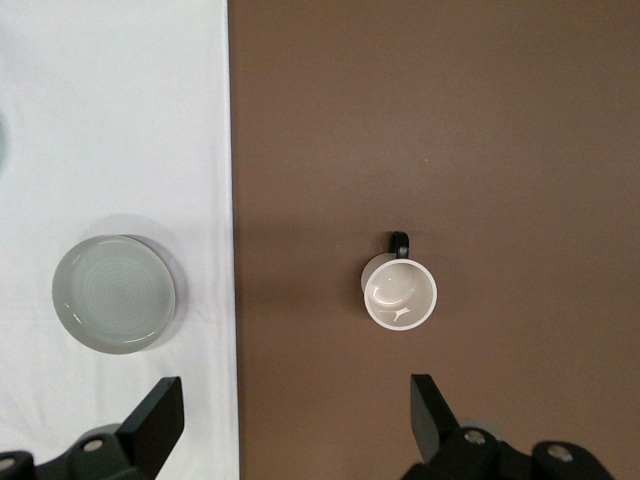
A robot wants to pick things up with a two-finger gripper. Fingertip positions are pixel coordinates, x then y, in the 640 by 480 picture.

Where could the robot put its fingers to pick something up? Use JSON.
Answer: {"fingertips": [[393, 297], [442, 267]]}

